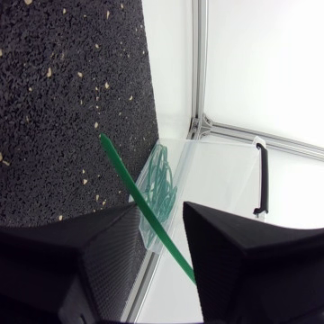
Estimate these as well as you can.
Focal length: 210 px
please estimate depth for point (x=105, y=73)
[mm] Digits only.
159

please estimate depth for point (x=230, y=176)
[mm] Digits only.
278

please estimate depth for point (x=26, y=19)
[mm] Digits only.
70

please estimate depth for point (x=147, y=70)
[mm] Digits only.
240

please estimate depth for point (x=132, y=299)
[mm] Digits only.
456

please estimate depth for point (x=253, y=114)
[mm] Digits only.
702

